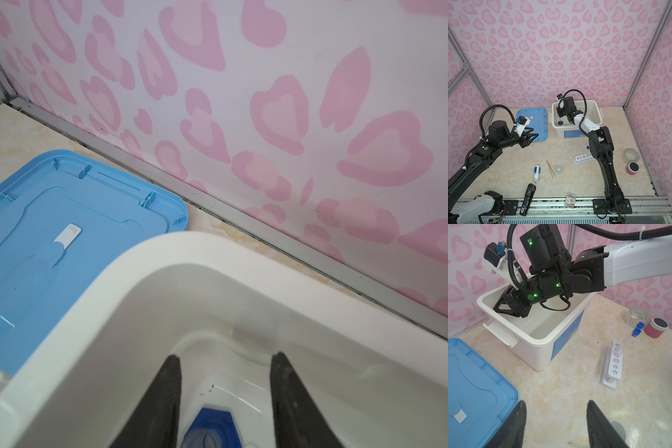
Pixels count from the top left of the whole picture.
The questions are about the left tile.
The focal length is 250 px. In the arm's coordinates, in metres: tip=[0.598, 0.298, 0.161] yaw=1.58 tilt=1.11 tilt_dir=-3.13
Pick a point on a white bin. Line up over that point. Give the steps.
White bin: pixel (138, 263)
Going straight down, the gripper lands at: (222, 397)
Gap right in the picture ≈ -0.029 m
Gap up in the picture ≈ 0.025 m
Picture right, in the arm's axes = (cos(yaw), sin(yaw)) = (cos(1.58), sin(1.58)) = (-0.009, 1.000)
Picture up, in the arm's axes = (-sin(yaw), cos(yaw)) = (-1.000, -0.009)
Move = gap right · picture right + gap up · picture up = -0.029 · (-0.009, 1.000) + 0.025 · (-1.000, -0.009) = (-0.025, -0.029) m
Target = tip + move = (0.598, 0.298) + (-0.025, -0.029) = (0.573, 0.269) m
Distance to move = √((-0.025)² + (-0.029)²) = 0.038 m
Already lined up (within 0.02 m)? 0.038 ≥ 0.02, so no
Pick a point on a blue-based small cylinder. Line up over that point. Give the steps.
Blue-based small cylinder: pixel (211, 430)
Going straight down, the gripper lands at: (222, 397)
Gap right in the picture ≈ -0.009 m
Gap up in the picture ≈ -0.021 m
Picture right, in the arm's axes = (cos(yaw), sin(yaw)) = (cos(1.58), sin(1.58)) = (-0.009, 1.000)
Picture up, in the arm's axes = (-sin(yaw), cos(yaw)) = (-1.000, -0.009)
Move = gap right · picture right + gap up · picture up = -0.009 · (-0.009, 1.000) + (-0.021) · (-1.000, -0.009) = (0.021, -0.009) m
Target = tip + move = (0.598, 0.298) + (0.021, -0.009) = (0.619, 0.289) m
Distance to move = √(0.021² + (-0.009)²) = 0.023 m
Already lined up (within 0.02 m)? 0.023 ≥ 0.02, so no
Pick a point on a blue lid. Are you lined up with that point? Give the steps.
Blue lid: pixel (3, 233)
Going straight down, the gripper lands at: (222, 397)
Gap right in the picture ≈ -0.256 m
Gap up in the picture ≈ 0.153 m
Picture right, in the arm's axes = (cos(yaw), sin(yaw)) = (cos(1.58), sin(1.58)) = (-0.009, 1.000)
Picture up, in the arm's axes = (-sin(yaw), cos(yaw)) = (-1.000, -0.009)
Move = gap right · picture right + gap up · picture up = -0.256 · (-0.009, 1.000) + 0.153 · (-1.000, -0.009) = (-0.151, -0.257) m
Target = tip + move = (0.598, 0.298) + (-0.151, -0.257) = (0.447, 0.041) m
Distance to move = √((-0.151)² + (-0.257)²) = 0.298 m
Lined up (within 0.02 m)? 0.298 ≥ 0.02, so no
